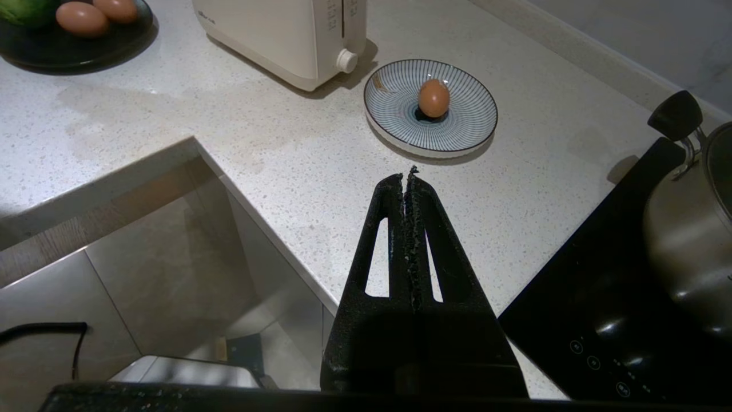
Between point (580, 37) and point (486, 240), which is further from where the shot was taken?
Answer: Point (580, 37)
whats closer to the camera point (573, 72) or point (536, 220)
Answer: Point (536, 220)
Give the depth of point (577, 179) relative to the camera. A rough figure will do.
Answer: 489 mm
